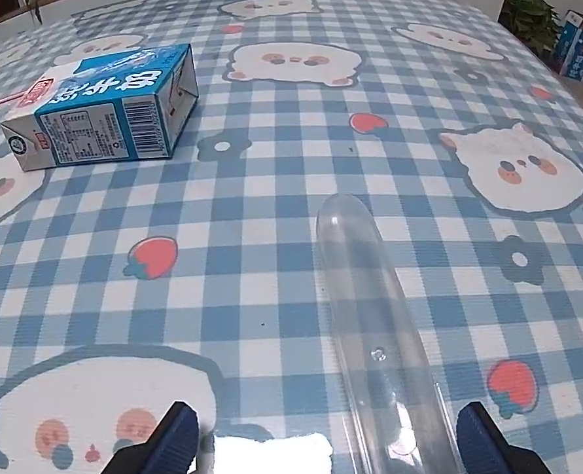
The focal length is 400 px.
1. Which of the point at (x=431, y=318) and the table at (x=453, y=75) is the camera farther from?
The table at (x=453, y=75), it's more distant.
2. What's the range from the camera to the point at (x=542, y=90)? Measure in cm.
The point at (x=542, y=90) sits about 29.7 centimetres away.
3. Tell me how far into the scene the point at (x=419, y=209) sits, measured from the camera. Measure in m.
The point at (x=419, y=209) sits about 0.187 metres away.
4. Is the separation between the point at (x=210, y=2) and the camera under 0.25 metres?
no
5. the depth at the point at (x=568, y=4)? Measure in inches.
That's 51.7 inches.
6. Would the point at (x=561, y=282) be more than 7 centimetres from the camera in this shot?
yes
